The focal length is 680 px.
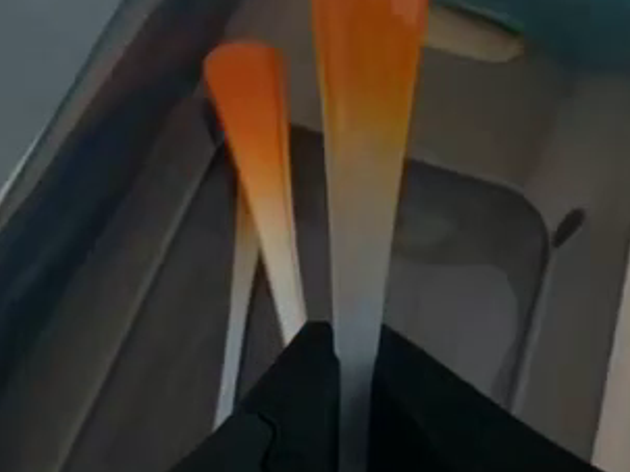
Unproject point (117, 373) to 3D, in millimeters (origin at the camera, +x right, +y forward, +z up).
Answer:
(-61, 204, -42)

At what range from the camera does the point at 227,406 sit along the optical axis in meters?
0.20

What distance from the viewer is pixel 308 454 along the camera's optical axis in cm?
6.4

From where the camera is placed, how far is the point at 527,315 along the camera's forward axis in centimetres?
21.4

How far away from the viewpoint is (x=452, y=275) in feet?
0.72

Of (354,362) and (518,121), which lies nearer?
(354,362)

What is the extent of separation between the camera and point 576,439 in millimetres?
199

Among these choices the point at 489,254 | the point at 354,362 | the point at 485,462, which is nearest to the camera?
the point at 485,462

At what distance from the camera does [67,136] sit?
0.735 ft

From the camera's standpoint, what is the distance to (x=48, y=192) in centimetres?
21.1

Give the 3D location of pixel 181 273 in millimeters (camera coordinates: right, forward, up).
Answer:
(-43, 217, -12)

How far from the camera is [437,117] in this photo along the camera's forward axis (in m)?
0.24

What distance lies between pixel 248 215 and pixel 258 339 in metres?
0.04

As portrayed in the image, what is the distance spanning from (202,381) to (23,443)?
0.181ft

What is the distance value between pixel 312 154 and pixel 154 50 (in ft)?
0.24

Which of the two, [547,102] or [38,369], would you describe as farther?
[547,102]

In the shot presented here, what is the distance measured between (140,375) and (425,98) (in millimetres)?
140

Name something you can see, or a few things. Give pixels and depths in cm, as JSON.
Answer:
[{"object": "orange utensil", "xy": [358, 53], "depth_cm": 11.8}]
